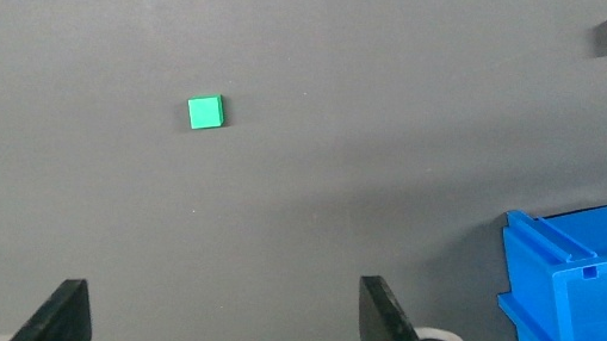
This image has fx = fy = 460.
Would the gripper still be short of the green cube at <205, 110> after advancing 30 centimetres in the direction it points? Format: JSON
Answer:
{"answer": true}
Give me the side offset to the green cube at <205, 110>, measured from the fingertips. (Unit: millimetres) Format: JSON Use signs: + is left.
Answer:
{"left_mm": 51}
